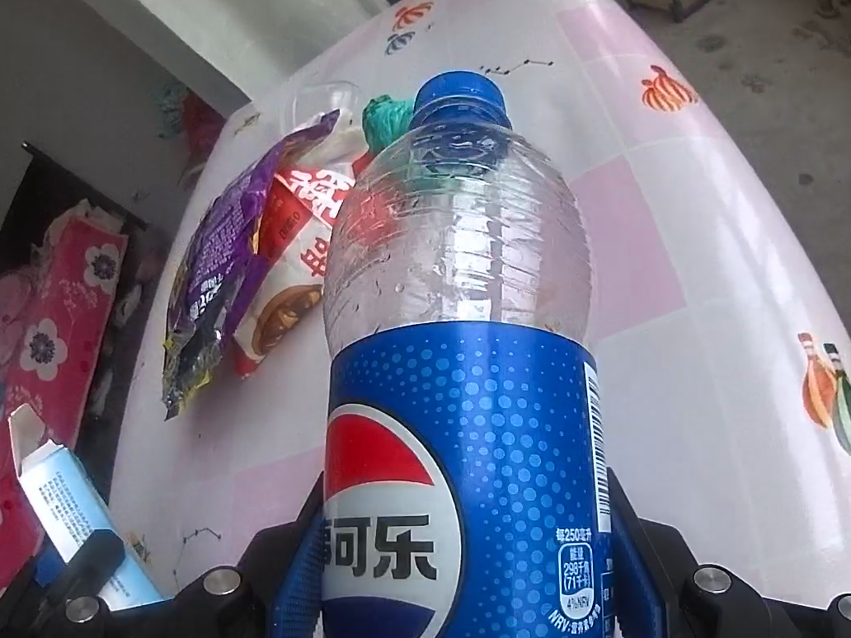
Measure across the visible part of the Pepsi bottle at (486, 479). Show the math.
Actual span ≈ 5.6 cm
Edge pixels: (324, 481), (607, 478)
Span in pixels = √((607 − 324)² + (481 − 478)²) = 283 px
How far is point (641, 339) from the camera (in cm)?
20.1
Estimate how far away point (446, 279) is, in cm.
10.0
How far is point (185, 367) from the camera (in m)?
0.252
